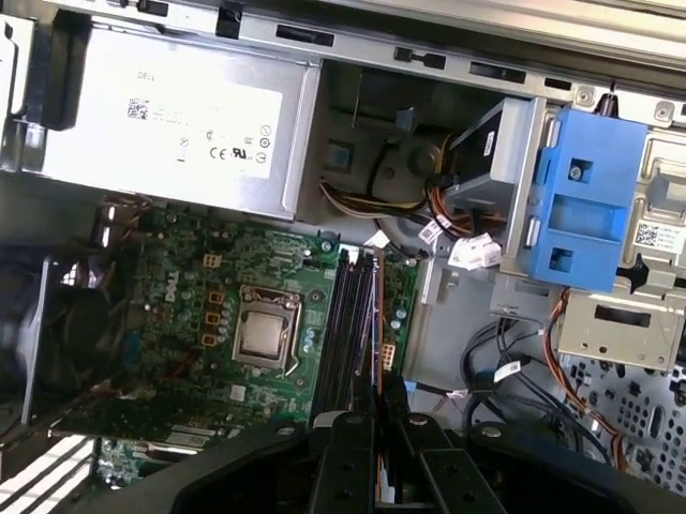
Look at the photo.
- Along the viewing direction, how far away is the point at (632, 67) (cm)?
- Estimated at 19.3 cm.
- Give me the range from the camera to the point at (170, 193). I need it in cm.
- 21.1 cm from the camera.
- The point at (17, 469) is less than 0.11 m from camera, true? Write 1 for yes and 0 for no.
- 0
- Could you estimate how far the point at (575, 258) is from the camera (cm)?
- About 20.2 cm from the camera.
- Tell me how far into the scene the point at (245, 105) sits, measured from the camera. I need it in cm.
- Roughly 20.8 cm from the viewpoint.
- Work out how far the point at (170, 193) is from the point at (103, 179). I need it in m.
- About 0.035 m apart.
